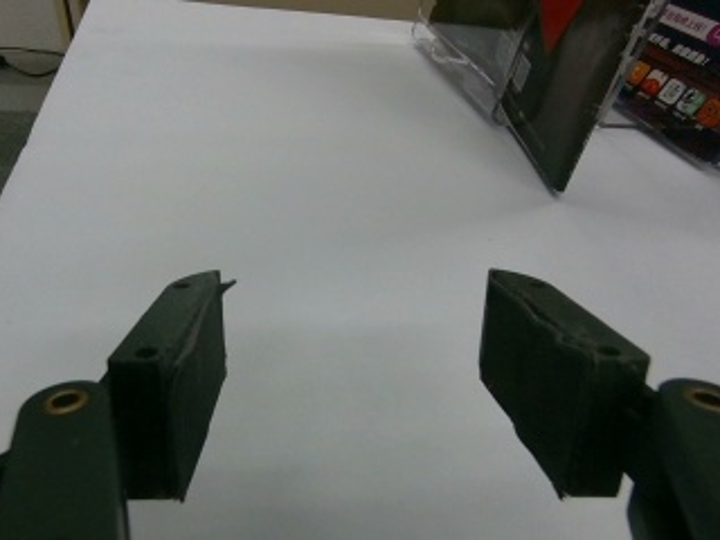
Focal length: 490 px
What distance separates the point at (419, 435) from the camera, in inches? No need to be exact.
Approx. 6 inches.
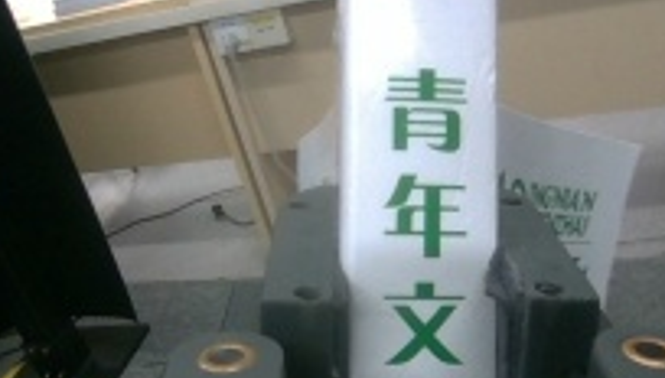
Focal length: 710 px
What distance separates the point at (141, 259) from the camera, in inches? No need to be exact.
Approx. 83 inches.
